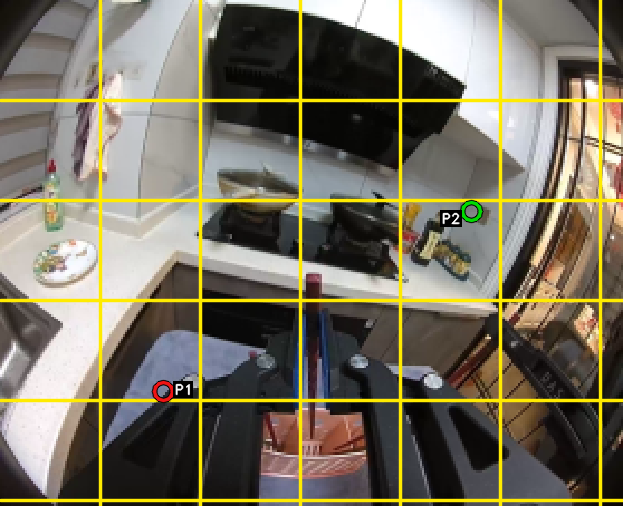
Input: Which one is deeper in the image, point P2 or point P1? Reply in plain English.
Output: Comparing point P2 and point P1, the more distant object is point P2.
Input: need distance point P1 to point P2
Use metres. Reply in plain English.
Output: distance from point P1 to point P2 is roughly 1.511m
